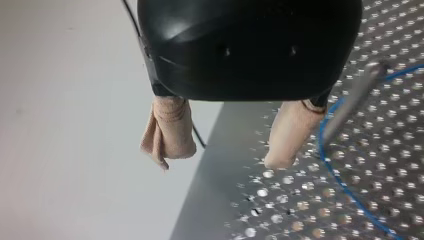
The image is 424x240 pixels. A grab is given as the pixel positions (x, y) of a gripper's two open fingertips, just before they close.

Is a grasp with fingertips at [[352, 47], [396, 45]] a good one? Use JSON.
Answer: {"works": false, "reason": "misses"}

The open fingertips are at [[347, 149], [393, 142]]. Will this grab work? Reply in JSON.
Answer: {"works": false, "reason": "misses"}

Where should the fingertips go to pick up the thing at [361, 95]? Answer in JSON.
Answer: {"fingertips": [[335, 81], [384, 109]]}

